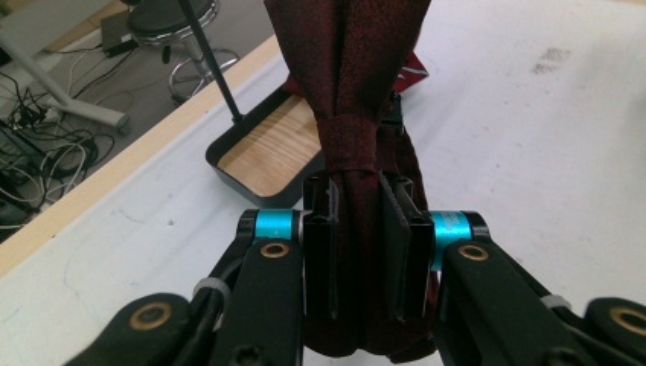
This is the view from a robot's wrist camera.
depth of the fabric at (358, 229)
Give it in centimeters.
Around 8.4 cm

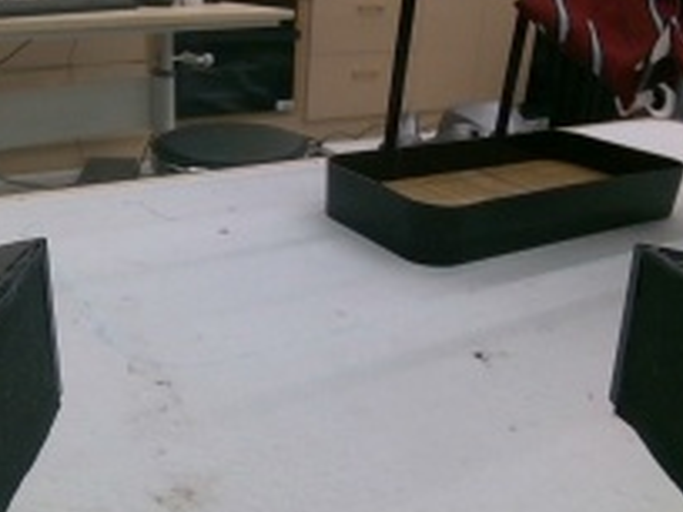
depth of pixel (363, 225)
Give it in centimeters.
Around 37.5 cm

